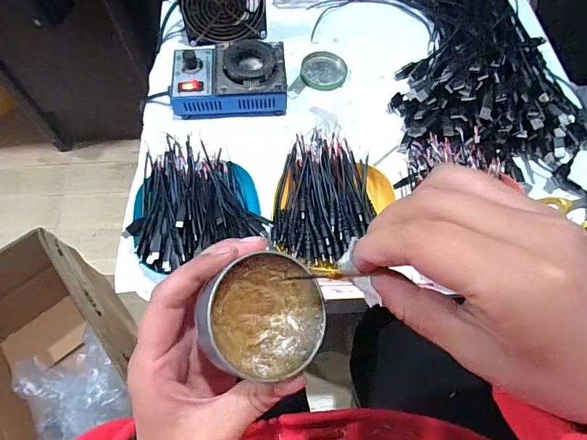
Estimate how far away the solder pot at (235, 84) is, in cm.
54.8
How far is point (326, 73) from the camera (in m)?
0.596
